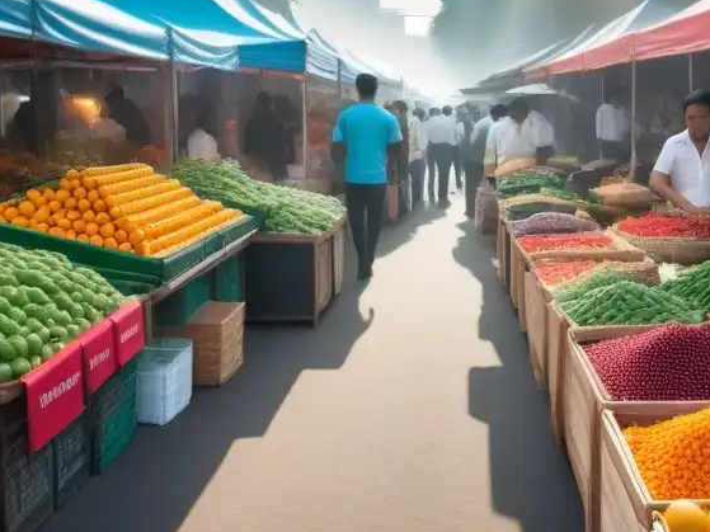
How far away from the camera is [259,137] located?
14.3 meters

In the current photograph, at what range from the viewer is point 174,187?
7.91 meters

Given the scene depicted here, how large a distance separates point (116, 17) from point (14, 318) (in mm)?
3777

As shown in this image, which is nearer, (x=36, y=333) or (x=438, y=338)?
(x=36, y=333)

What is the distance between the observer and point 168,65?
1012cm

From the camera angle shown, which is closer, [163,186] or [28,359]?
[28,359]

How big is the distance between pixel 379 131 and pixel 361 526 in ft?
19.5

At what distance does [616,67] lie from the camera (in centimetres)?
1786

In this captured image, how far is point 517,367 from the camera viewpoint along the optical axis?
279 inches

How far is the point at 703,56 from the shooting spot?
46.2 ft

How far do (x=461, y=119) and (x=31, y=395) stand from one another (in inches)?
909

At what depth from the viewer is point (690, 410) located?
343cm

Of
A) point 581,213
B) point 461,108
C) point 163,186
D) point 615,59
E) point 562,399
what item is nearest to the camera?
point 562,399

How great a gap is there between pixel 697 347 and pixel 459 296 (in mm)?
6069

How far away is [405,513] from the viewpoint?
4502 millimetres

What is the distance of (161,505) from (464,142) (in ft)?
61.2

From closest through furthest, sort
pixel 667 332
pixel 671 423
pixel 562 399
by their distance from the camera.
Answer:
pixel 671 423
pixel 667 332
pixel 562 399

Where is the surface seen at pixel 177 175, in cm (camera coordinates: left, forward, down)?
(162, 925, -84)

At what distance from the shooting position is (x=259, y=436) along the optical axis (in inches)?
223

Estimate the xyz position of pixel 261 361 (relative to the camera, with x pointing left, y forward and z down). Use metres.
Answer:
(0.68, 7.40, 0.70)

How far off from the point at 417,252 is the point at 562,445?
8070mm

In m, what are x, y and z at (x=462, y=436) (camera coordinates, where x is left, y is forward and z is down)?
(-0.62, 5.57, 0.97)

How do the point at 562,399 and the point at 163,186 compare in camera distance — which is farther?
the point at 163,186
